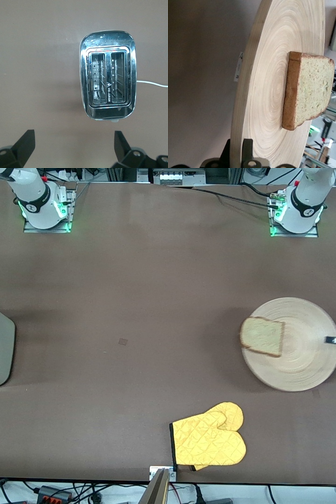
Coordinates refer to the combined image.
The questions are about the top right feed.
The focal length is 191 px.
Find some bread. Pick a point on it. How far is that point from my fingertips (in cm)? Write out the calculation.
Where the fingertips would meet: pixel (239, 149), depth ≈ 16.4 cm
Bread: pixel (311, 87), depth ≈ 28.2 cm
Forward = object depth − fingertip depth = 28.2 − 16.4 = 11.8 cm
Right of the fingertips ≈ 9.9 cm
Down from the fingertips ≈ -4.8 cm
Total distance = √(forward² + right² + down²) = √(11.8² + 9.9² + (-4.8)²) = 16.1 cm
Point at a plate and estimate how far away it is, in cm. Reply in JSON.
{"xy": [274, 85], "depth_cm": 22.9}
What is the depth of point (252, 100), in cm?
18.8
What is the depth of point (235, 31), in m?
0.312
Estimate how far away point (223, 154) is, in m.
0.134
